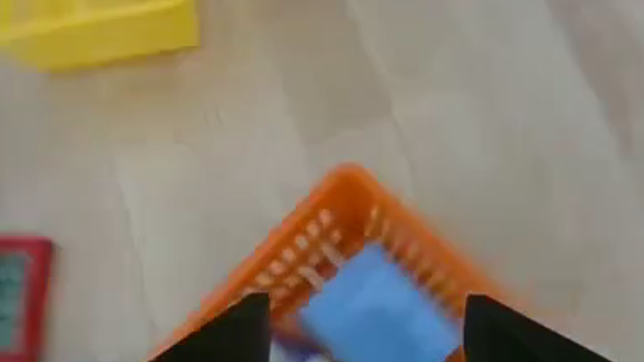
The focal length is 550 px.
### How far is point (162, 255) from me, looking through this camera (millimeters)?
Approx. 268 millimetres

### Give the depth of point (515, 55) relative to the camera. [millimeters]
Approx. 286 millimetres

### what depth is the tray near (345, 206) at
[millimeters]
Approx. 225 millimetres

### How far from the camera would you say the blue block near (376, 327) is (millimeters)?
Approx. 221 millimetres

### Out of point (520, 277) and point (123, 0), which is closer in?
Point (520, 277)

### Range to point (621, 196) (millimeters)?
Approx. 261 millimetres

